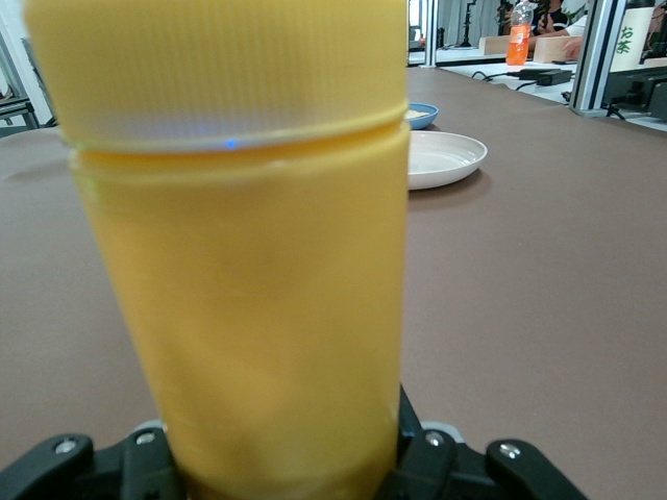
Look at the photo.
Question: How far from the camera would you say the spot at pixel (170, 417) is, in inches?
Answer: 3.5 in.

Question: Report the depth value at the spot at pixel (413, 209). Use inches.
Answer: 15.3 in.

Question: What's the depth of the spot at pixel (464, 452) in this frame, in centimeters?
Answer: 11.2 cm.

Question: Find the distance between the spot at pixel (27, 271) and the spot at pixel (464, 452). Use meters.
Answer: 0.372 m.

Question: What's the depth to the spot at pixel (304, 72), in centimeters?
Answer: 6.1 cm.

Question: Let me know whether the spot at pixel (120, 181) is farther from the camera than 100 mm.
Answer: No.

